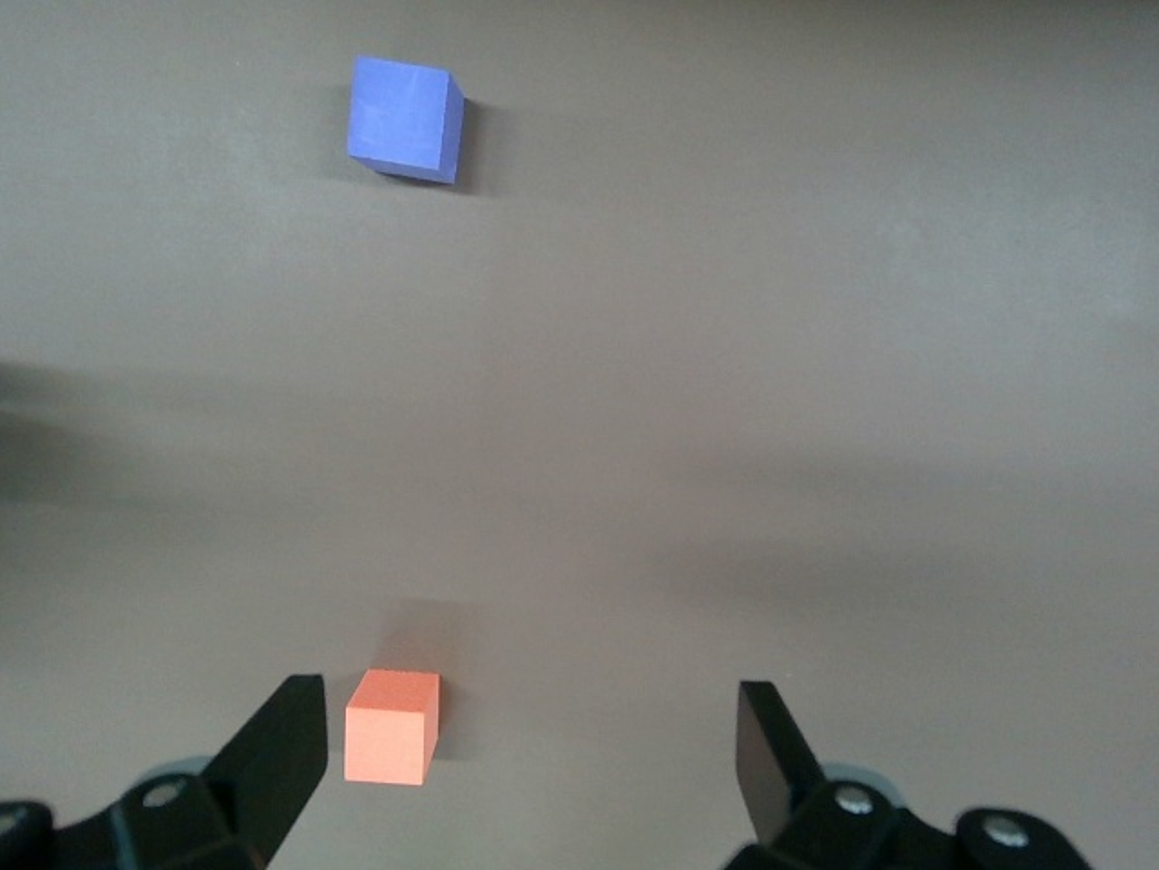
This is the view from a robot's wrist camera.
Measuring in pixels up from the bottom edge of the photo, is the purple cube at (402, 118) at a lesser height than the orange cube at (392, 729)?
Answer:
No.
Ranked by vertical place in the image, with rank 1 nearest the top edge, which of the purple cube at (402, 118) or the orange cube at (392, 729) has the higher-numbered rank?
Answer:
The orange cube.
